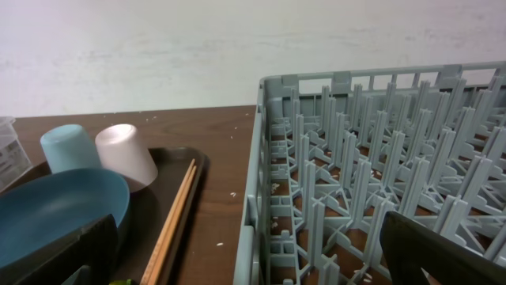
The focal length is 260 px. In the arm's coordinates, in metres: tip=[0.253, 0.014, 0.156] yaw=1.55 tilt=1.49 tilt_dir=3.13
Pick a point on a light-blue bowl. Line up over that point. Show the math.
Light-blue bowl: at (71, 197)
Spot straight below the gripper: below the image
Error right in the image ≈ -0.269 m
Error up in the image ≈ 0.205 m
Image right, in the arm's axes = (cos(yaw), sin(yaw)) = (cos(1.55), sin(1.55)) = (0.021, 1.000)
Image up, in the arm's axes = (-sin(yaw), cos(yaw)) = (-1.000, 0.021)
Move = error right × image right + error up × image up = -0.269 × (0.021, 1.000) + 0.205 × (-1.000, 0.021) = (-0.211, -0.265) m
Goal = tip + move = (0.253, 0.014) + (-0.211, -0.265) = (0.042, -0.251) m
Distance to move = √((-0.211)² + (-0.265)²) = 0.339 m
Lined up before the move (within 0.02 m)? 0.339 ≥ 0.02, so no
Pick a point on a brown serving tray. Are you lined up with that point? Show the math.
Brown serving tray: at (152, 200)
Spot straight below the gripper: below the image
Error right in the image ≈ -0.156 m
Error up in the image ≈ 0.205 m
Image right, in the arm's axes = (cos(yaw), sin(yaw)) = (cos(1.55), sin(1.55)) = (0.021, 1.000)
Image up, in the arm's axes = (-sin(yaw), cos(yaw)) = (-1.000, 0.021)
Move = error right × image right + error up × image up = -0.156 × (0.021, 1.000) + 0.205 × (-1.000, 0.021) = (-0.208, -0.152) m
Goal = tip + move = (0.253, 0.014) + (-0.208, -0.152) = (0.045, -0.138) m
Distance to move = √((-0.208)² + (-0.152)²) = 0.258 m
Lined up (within 0.02 m)? 0.258 ≥ 0.02, so no
